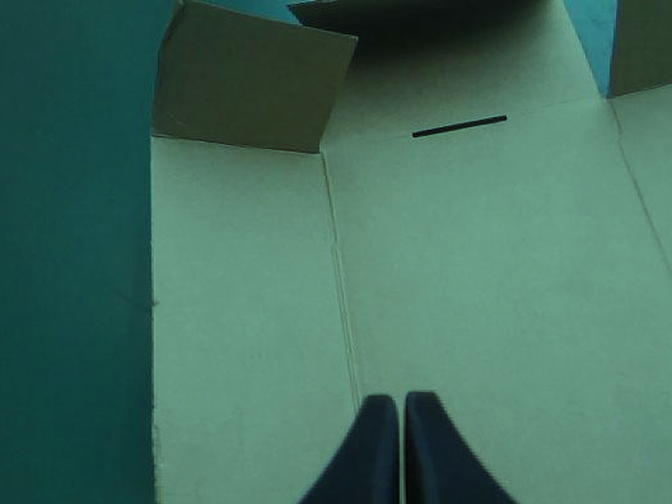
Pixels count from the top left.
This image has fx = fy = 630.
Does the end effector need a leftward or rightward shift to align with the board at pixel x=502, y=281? right
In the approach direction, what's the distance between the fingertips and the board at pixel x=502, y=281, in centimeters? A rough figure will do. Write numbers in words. twenty-two centimetres
